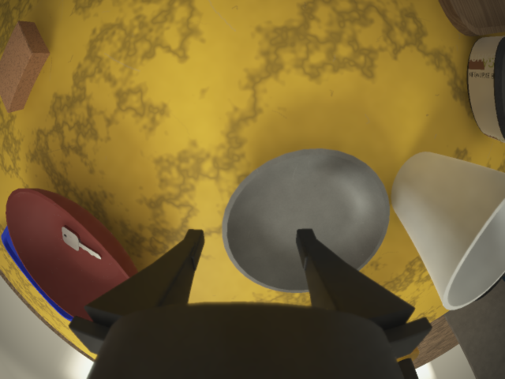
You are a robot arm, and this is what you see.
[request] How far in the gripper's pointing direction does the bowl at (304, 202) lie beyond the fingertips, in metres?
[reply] Approximately 0.02 m.
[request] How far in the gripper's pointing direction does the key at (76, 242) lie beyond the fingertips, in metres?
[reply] Approximately 0.03 m.
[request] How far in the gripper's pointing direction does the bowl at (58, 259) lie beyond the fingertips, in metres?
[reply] Approximately 0.03 m.
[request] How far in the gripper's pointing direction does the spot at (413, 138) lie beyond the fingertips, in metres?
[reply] Approximately 0.02 m.
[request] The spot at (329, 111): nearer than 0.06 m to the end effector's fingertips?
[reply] No
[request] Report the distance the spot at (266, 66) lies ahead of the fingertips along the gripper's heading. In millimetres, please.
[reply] It's 24 mm.
